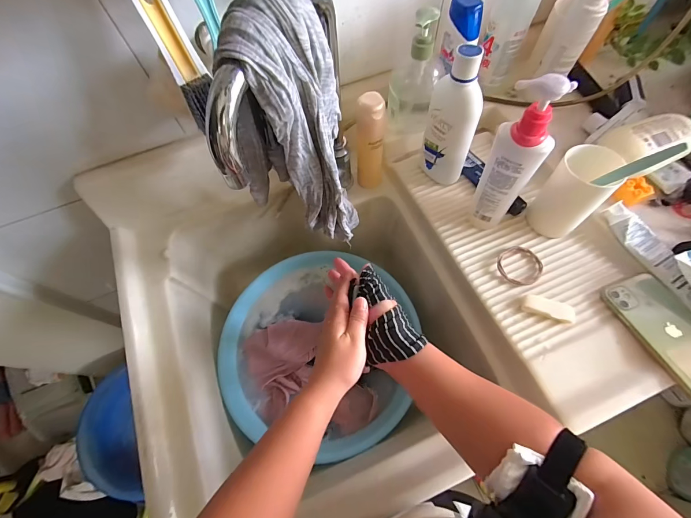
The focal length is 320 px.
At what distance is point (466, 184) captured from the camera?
524 millimetres

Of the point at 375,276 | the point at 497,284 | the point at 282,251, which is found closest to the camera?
the point at 375,276

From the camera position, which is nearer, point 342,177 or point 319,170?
point 319,170

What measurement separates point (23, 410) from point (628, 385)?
1.51m

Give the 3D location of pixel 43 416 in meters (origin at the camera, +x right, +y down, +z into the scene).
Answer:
(-0.961, 0.500, 1.028)

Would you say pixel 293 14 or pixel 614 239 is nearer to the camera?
pixel 293 14

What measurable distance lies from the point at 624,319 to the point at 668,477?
1271 mm

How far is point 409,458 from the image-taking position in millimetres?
412

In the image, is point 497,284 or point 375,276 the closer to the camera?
point 375,276

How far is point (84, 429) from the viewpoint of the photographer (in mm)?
823

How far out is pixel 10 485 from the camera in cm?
111.5

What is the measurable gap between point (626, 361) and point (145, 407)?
0.60m

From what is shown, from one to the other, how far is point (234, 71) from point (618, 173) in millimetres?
429

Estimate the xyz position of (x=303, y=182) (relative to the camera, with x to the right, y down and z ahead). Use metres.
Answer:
(-0.047, -0.085, 0.359)

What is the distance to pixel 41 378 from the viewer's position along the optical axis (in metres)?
1.02

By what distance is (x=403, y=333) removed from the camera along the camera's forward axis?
35.5cm

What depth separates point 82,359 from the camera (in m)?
1.09

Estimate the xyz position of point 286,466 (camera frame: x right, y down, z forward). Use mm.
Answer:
(-51, 180, 281)

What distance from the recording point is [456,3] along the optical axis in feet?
1.41

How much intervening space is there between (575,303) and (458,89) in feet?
1.02

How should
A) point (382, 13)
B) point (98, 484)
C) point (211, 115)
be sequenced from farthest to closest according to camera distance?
point (98, 484) > point (382, 13) > point (211, 115)

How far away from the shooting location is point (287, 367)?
21.61 inches

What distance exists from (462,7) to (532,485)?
0.54m
